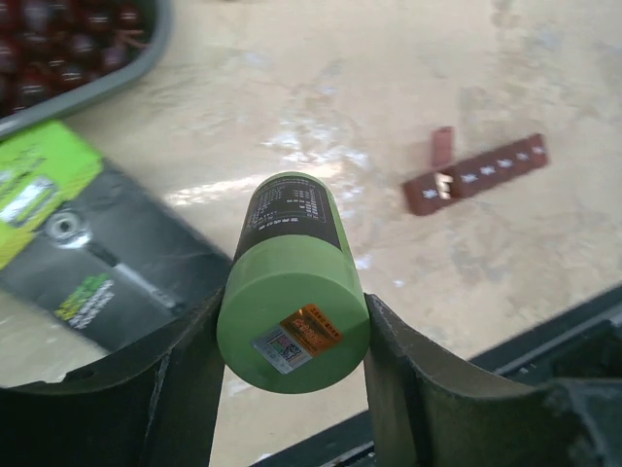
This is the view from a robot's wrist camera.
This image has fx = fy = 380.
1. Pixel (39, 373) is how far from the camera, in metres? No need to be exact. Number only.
0.27
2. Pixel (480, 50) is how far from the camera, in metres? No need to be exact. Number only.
0.44
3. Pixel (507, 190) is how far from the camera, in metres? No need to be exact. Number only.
0.45
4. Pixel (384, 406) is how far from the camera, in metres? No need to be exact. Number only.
0.10
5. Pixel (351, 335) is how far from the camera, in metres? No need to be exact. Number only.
0.12
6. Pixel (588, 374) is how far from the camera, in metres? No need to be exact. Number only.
0.48
